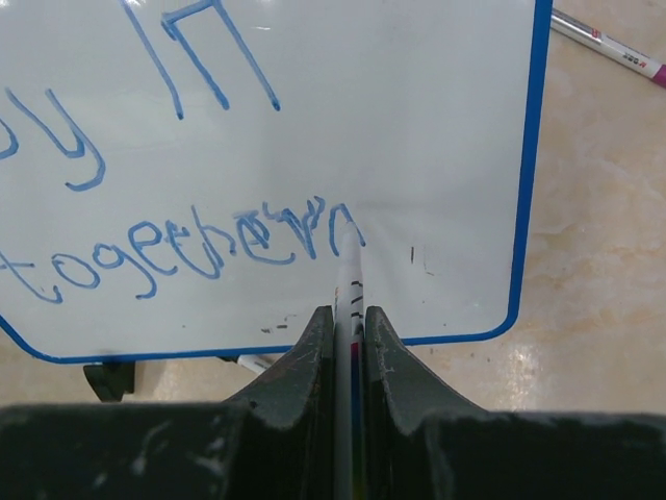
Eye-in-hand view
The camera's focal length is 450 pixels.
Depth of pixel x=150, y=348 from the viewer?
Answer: about 11.0 inches
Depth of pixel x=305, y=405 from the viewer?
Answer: about 2.7 inches
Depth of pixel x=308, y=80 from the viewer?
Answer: about 6.8 inches
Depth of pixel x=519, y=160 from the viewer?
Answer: about 7.3 inches
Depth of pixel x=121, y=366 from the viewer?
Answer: about 11.6 inches
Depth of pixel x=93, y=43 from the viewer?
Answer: about 6.7 inches
